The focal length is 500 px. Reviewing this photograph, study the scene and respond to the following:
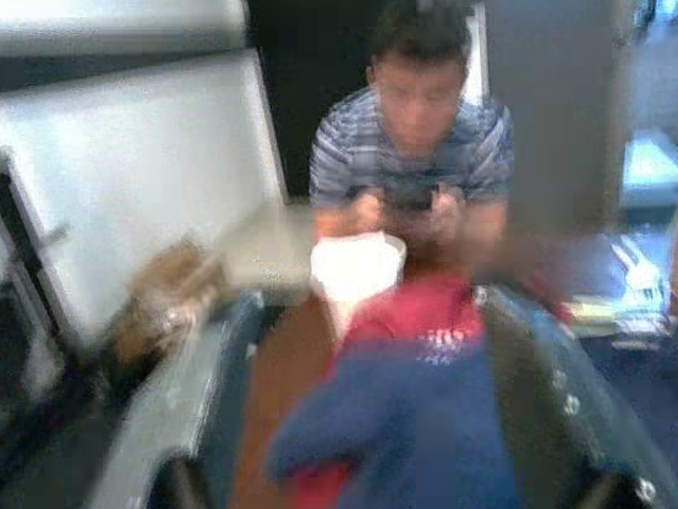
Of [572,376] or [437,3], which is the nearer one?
[572,376]

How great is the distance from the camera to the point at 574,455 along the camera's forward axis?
0.07 metres

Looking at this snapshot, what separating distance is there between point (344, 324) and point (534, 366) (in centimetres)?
40.7

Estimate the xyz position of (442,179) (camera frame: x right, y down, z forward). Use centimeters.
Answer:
(20.2, -14.6, 96.0)

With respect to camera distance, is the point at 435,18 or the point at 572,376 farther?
the point at 435,18

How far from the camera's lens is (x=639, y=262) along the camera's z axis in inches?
27.10

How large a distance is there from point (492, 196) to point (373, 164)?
0.786ft

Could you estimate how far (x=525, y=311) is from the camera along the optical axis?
0.305 ft

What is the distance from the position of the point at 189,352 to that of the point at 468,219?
94.5cm

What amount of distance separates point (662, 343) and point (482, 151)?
0.66 metres

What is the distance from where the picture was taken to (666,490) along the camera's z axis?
6.4 centimetres

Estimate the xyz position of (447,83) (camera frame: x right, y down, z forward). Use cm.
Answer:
(17.6, -27.5, 79.5)

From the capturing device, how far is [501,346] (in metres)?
0.10

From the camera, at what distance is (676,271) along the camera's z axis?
60.7cm

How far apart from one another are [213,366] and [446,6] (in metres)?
0.81

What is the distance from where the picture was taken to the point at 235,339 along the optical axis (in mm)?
90

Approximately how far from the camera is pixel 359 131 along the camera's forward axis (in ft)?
3.17

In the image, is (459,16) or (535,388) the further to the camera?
(459,16)

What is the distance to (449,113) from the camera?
846mm

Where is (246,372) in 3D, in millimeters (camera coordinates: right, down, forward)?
(-18, 23, 97)
